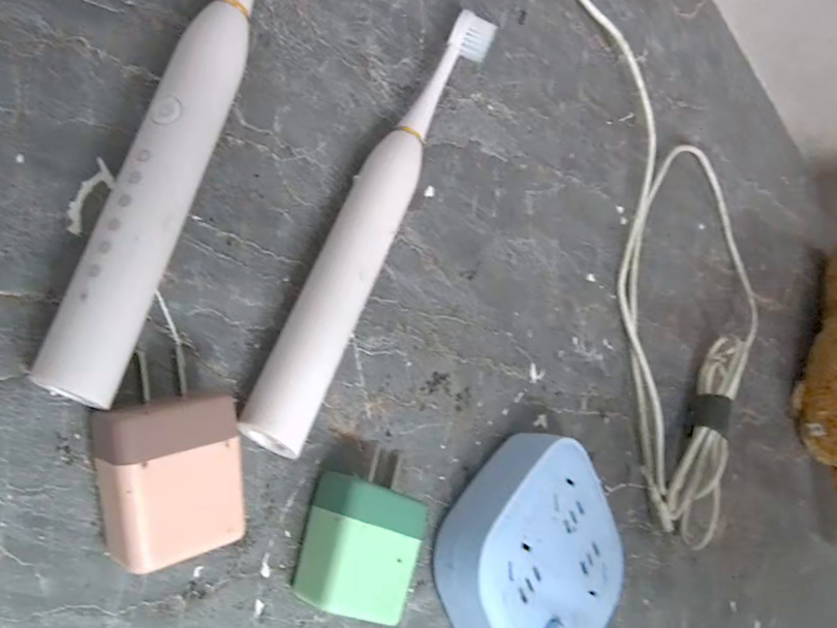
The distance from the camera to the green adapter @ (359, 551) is 25.3cm.
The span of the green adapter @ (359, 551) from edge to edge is 4.5cm.
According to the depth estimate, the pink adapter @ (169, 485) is 20.9cm from the camera.
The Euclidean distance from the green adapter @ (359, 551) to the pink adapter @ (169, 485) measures 8.1cm.
